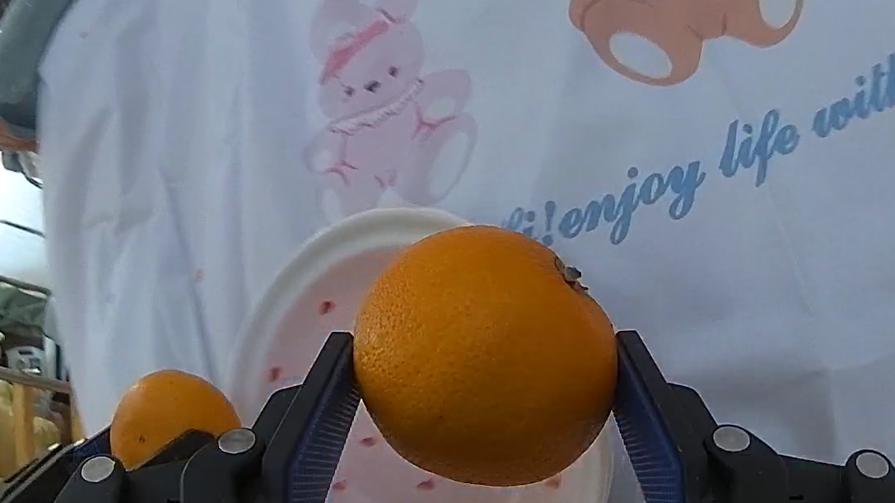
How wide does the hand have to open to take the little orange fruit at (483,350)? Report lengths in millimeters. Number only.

57

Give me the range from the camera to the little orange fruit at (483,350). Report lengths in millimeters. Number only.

96

